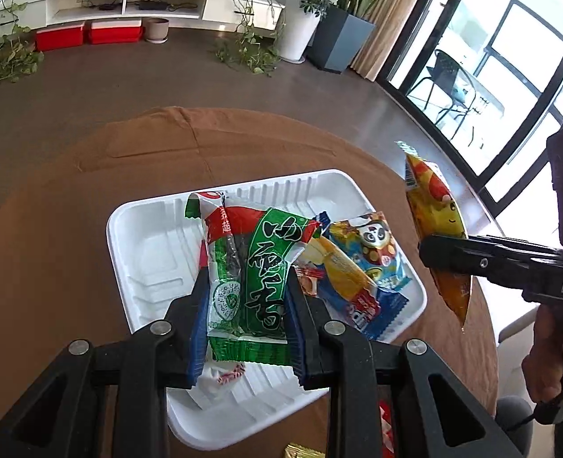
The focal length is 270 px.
Figure out whether the brown cloth at pixel [33, 241] or the surface at [437, 139] is nearer the camera.
=> brown cloth at pixel [33, 241]
Figure out whether the white tray at pixel [131, 241] or the surface at [161, 337] is nearer the camera.
=> surface at [161, 337]
Figure out whether the surface at [78, 39] or the surface at [44, 326] is nearer the camera.
=> surface at [44, 326]
Figure out whether the surface at [14, 158] or the surface at [208, 111] is nearer the camera.
=> surface at [208, 111]
How far is the surface at [78, 39] to the brown cloth at pixel [33, 241]? Report lengths in centimeters. Digits only.
=> 173.6
Using depth, how far is the white tray at pixel [131, 241] from the surface at [366, 268]? Report lengths in centimeters. Digits only.
=> 22.3
